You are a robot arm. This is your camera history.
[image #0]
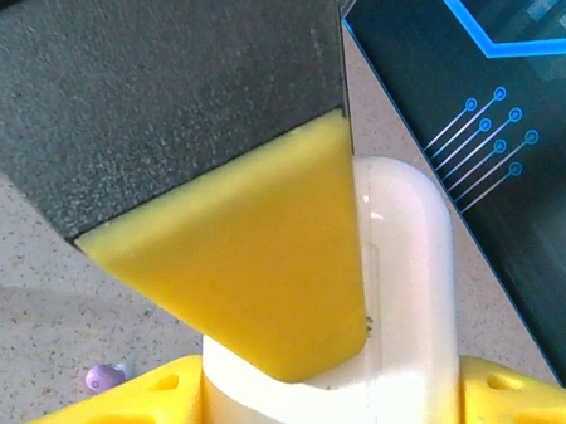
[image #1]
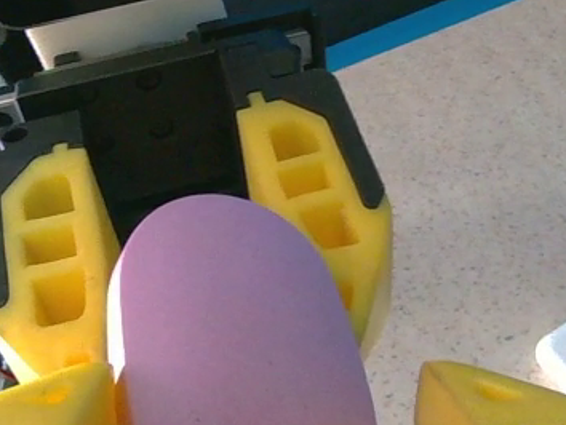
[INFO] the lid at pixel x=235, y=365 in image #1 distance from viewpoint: 3.7 inches
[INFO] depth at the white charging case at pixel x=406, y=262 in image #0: 2.9 inches
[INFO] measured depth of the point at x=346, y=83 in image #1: 27.8 inches
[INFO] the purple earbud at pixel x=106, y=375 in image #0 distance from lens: 12.1 inches
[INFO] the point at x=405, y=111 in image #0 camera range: 29.0 inches
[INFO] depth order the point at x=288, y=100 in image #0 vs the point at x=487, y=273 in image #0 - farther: the point at x=487, y=273 in image #0
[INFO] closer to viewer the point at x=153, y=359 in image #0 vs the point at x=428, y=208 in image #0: the point at x=428, y=208 in image #0
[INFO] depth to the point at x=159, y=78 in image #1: 6.2 inches
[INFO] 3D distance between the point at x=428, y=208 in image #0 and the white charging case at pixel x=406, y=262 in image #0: 0.4 inches
